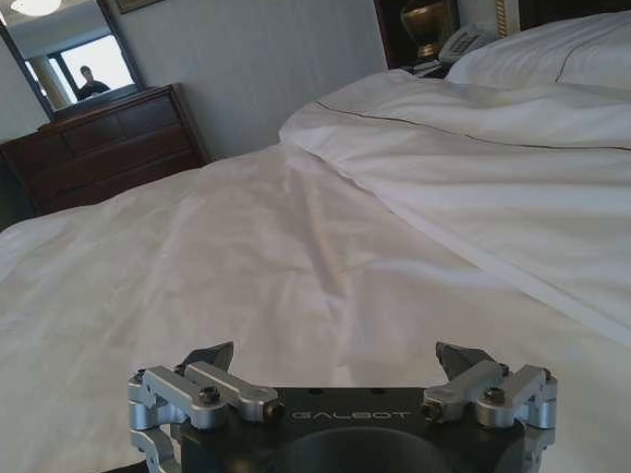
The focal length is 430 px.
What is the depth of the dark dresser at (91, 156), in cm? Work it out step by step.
Real span ~ 111.7 cm
Edge pixels: (21, 181), (187, 123)
Span in pixels = sqrt((187 - 21)**2 + (181 - 123)**2) = 176 px
Depth = focal length * real span / span in pixels = 430 * 111.7 / 176 = 272.9 cm
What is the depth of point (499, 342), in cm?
36.9
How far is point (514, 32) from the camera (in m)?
1.73
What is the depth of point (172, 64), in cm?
300.9
